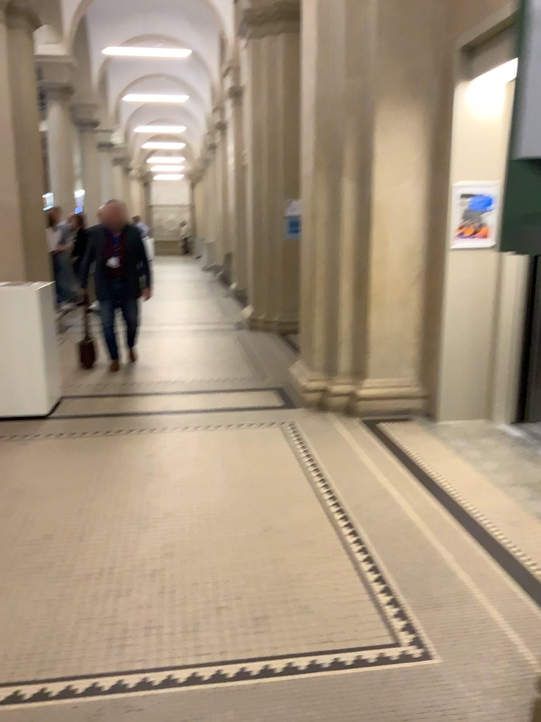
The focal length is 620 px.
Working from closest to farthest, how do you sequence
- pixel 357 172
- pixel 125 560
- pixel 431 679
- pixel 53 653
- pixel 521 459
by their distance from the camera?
pixel 431 679
pixel 53 653
pixel 125 560
pixel 521 459
pixel 357 172

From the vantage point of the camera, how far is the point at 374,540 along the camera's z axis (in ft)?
9.45

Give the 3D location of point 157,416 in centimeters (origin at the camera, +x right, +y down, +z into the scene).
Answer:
(-86, 42, 471)

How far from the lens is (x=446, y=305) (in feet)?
14.8

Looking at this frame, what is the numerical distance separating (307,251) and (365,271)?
0.51m

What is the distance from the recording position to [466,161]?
4.34 metres

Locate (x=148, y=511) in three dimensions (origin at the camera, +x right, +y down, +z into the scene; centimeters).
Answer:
(-63, 78, 319)

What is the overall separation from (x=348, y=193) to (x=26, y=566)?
3354mm

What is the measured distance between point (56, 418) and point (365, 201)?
9.39ft

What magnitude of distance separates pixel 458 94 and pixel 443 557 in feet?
10.4

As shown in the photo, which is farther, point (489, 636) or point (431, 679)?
point (489, 636)

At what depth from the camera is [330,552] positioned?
278 centimetres

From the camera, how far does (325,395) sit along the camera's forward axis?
4.93m

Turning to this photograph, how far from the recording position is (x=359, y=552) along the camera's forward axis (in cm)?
278

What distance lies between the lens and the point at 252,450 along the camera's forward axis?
4020mm

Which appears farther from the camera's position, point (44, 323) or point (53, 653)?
point (44, 323)

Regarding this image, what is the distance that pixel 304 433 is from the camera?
435 cm

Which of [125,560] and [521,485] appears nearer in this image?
[125,560]

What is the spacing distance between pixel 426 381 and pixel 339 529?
6.85ft

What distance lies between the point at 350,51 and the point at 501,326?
227 centimetres

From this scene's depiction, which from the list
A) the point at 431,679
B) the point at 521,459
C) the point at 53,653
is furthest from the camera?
the point at 521,459

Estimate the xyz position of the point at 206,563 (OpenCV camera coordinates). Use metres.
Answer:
(-0.28, 0.88, 2.69)

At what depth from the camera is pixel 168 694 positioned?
1951mm
